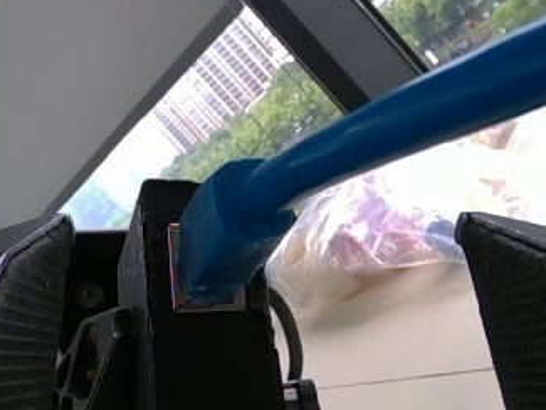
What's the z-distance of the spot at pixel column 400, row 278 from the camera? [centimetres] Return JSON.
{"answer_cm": 60.6}

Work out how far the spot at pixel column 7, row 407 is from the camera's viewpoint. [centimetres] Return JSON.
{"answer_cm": 7.1}

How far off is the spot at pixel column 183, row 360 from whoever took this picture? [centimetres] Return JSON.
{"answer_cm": 11.6}

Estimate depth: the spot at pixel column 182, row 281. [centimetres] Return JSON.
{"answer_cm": 11.6}

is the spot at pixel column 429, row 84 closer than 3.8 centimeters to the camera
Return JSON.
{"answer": false}

